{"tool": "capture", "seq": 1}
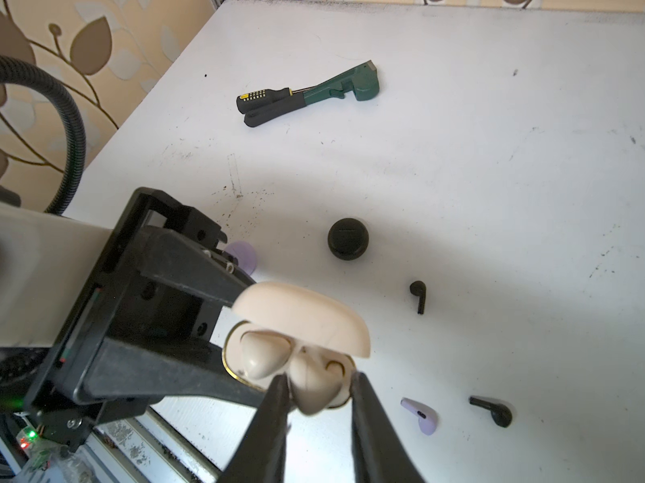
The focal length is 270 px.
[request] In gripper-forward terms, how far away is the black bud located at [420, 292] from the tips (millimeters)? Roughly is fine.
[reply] 168
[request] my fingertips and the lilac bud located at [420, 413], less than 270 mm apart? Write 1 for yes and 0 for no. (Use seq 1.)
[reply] 1
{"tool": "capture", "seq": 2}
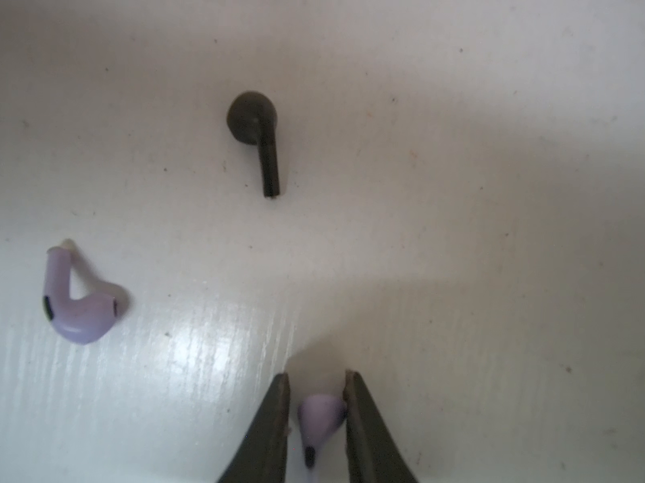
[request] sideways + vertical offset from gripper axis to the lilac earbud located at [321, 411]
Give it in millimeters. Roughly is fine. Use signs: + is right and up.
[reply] (2, -4)
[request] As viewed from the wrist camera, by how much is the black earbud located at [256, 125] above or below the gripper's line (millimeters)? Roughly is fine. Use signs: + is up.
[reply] 77
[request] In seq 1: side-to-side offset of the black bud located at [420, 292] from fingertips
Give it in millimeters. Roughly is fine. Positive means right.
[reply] 110
